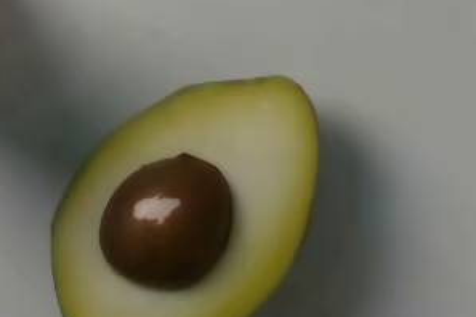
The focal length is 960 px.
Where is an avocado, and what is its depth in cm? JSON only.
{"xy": [181, 223], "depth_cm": 25.7}
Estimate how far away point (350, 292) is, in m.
0.302
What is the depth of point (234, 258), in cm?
26.7
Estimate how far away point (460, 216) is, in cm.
29.6
